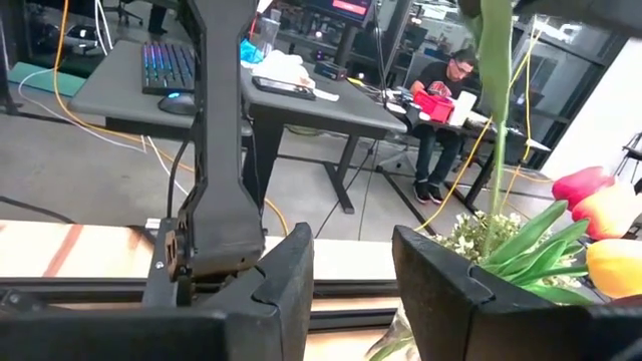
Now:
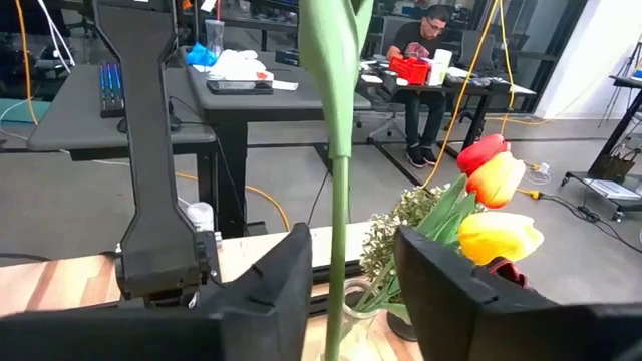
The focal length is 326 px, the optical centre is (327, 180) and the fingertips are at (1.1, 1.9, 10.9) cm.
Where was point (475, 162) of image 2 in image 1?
[580, 191]
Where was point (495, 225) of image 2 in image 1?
[635, 253]
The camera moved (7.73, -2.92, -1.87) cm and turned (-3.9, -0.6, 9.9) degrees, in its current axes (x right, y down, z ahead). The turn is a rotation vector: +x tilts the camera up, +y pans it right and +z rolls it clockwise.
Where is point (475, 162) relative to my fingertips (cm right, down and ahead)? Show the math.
Same point in image 1: (580, 191)
Lens distortion: small
With the camera's turn undone = (580, 191) rotated by (3.9, 0.6, -9.9) degrees = (583, 124)
Parallax in x = 583 − 475 = 108 px
Pixels from centre = 583 − 327 = 256 px
Depth = (focal length × move right − pixels from centre × move ahead) / parallax = (326 × 7.73 − 256 × (-1.87)) / 108 = (2519.98 − (-478.72)) / 108 = 2998.7 / 108 = 27.8 cm
Right of the camera = (x − centre x) × depth / focal length = (475 − 327) × 27.8 / 326 = 12.6 cm
Down from the camera = (y − centre y) × depth / focal length = (162 − 180) × 27.8 / 326 = -1.5 cm
From the fingertips = (right, down, depth) − fingertips = (12.6, -1.5, 27.8) − (1.1, 1.9, 10.9) = (11.5, -3.4, 16.9) cm
Would the fingertips close on that exact spot? no
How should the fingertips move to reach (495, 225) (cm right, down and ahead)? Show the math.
Same point in image 1: (635, 253)
Lens distortion: small
With the camera's turn undone = (635, 253) rotated by (3.9, 0.6, -9.9) degrees = (645, 177)
Parallax in x = 645 − 495 = 150 px
Pixels from centre = 645 − 327 = 318 px
Depth = (focal length × move right − pixels from centre × move ahead) / parallax = (326 × 7.73 − 318 × (-1.87)) / 150 = (2519.98 − (-594.66)) / 150 = 3114.64 / 150 = 20.8 cm
Right of the camera = (x − centre x) × depth / focal length = (495 − 327) × 20.8 / 326 = 10.7 cm
Down from the camera = (y − centre y) × depth / focal length = (225 − 180) × 20.8 / 326 = 2.9 cm
From the fingertips = (right, down, depth) − fingertips = (10.7, 2.9, 20.8) − (1.1, 1.9, 10.9) = (9.6, 1.0, 9.9) cm
Would the fingertips close on that exact spot? no
